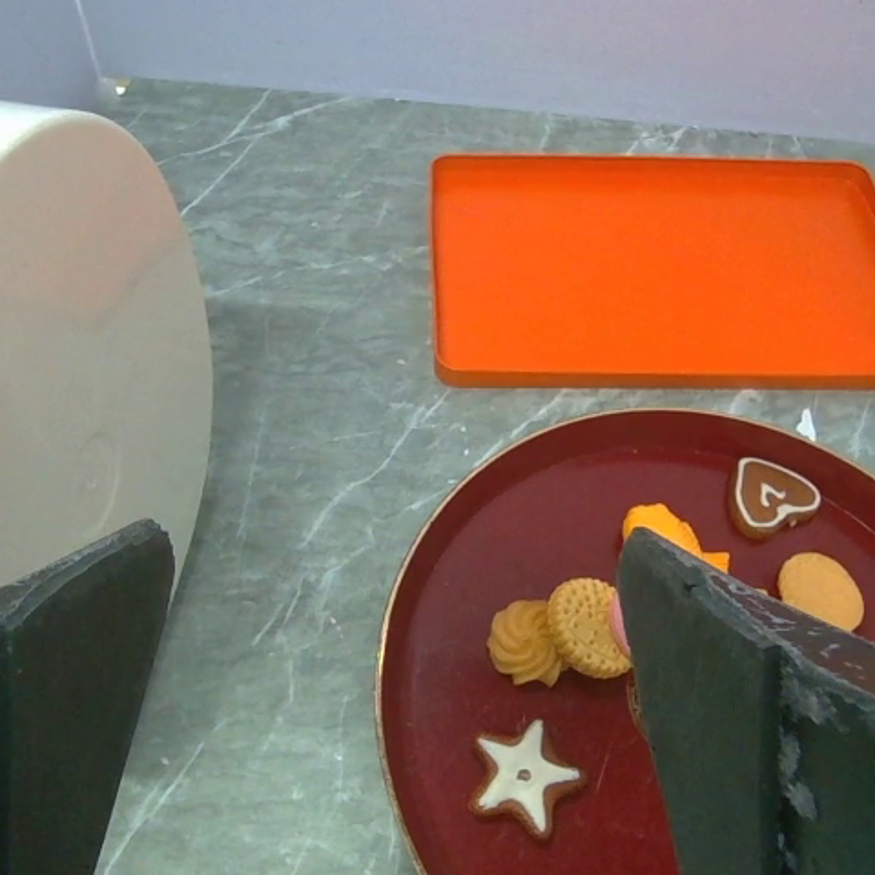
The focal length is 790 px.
If a hook dragged the heart horizontally until it reached the nearer side edge of the picture, would it move right or left?
Options: right | left
Answer: right
Rotate the picture 90 degrees clockwise. Does the star end up below or above the heart?
Options: above | below
Answer: above
